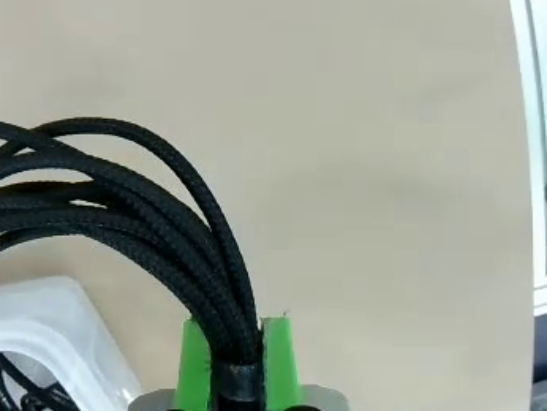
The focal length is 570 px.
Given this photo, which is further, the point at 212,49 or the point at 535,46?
the point at 535,46

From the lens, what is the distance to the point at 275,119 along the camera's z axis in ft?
1.351

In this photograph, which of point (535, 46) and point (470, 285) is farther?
point (535, 46)

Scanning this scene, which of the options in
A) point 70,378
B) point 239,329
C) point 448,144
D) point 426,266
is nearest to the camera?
point 239,329

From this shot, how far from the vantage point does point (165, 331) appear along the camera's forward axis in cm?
50.3

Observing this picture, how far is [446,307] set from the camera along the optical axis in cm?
49.6

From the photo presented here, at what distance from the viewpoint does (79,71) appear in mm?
391

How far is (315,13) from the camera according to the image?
377 millimetres

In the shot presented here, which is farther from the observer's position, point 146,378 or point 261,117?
point 146,378

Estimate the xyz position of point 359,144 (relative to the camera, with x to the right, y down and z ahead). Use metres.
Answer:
(0.064, -0.045, 0.423)

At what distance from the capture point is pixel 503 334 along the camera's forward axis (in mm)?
515

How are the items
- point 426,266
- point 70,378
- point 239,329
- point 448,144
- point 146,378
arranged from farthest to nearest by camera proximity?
point 146,378 > point 426,266 > point 448,144 > point 70,378 > point 239,329

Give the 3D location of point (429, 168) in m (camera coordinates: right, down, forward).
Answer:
(0.120, -0.029, 0.432)

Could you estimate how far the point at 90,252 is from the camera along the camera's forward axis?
1.517ft

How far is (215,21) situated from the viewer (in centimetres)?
37.8

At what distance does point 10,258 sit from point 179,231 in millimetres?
387

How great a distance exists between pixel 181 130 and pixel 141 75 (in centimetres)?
5.0

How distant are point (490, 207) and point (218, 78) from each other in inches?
9.49

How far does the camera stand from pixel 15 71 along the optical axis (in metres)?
0.388

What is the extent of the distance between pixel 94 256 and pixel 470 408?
1.356ft

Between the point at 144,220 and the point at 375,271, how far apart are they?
1.186 ft

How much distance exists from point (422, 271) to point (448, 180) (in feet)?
0.280

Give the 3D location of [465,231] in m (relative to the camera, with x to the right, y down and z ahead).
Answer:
(0.160, 0.021, 0.459)
